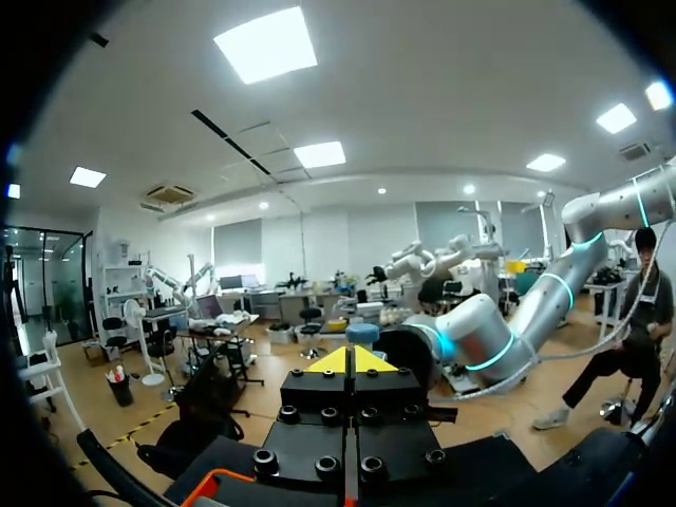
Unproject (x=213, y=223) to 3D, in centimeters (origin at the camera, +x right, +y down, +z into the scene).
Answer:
(-337.4, -103.6, 483.4)

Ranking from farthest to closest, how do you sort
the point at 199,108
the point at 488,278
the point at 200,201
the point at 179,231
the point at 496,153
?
the point at 179,231, the point at 200,201, the point at 496,153, the point at 488,278, the point at 199,108

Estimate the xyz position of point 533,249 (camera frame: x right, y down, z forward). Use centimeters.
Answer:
(488.2, -39.2, 441.3)

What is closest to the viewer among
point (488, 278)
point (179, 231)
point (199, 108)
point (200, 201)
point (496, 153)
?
point (199, 108)

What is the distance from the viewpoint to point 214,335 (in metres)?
1.353

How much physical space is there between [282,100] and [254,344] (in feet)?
11.074

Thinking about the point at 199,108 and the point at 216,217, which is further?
the point at 216,217

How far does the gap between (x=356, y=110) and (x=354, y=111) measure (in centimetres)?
2.6

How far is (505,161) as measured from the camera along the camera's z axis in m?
2.678

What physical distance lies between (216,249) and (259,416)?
193.79 inches

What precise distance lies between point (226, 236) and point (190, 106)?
14.368ft

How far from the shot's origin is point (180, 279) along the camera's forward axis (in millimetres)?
4226

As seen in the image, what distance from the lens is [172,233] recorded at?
410.2cm

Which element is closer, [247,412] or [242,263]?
[247,412]

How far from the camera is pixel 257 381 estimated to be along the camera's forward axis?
6.521 feet

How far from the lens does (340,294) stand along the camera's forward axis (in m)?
3.697

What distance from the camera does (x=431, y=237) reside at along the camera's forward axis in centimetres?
486.3

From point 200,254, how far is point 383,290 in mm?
5103

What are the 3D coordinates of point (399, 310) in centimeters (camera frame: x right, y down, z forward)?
(36.4, 32.2, 154.5)

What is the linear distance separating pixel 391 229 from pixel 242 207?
3225 mm

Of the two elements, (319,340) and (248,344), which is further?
(319,340)

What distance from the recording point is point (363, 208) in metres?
4.937

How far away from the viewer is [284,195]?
3.823 metres
